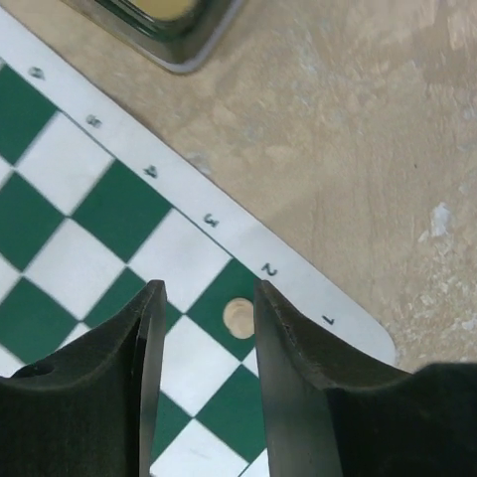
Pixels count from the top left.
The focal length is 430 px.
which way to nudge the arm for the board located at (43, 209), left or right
left

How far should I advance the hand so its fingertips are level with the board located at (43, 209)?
roughly 2.5 in

